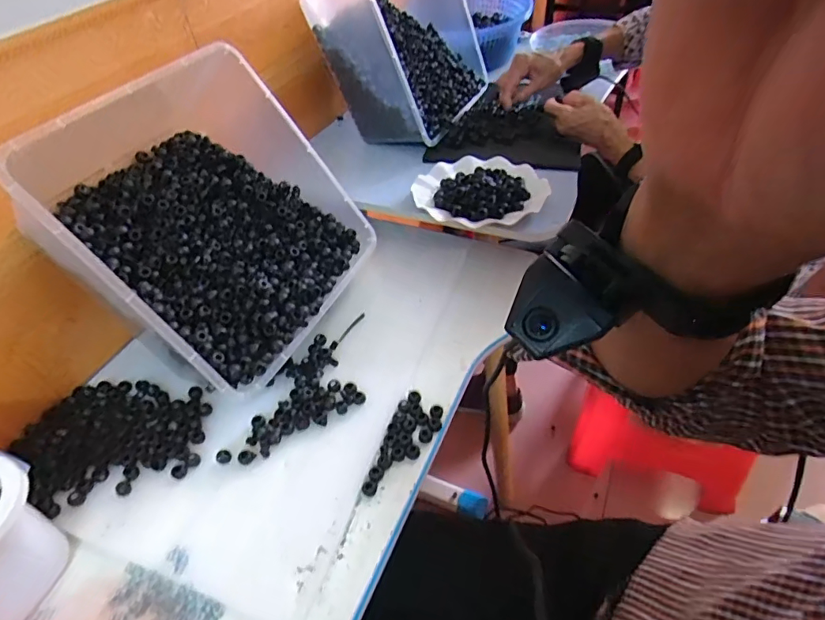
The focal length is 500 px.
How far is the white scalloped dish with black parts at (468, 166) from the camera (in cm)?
69.9
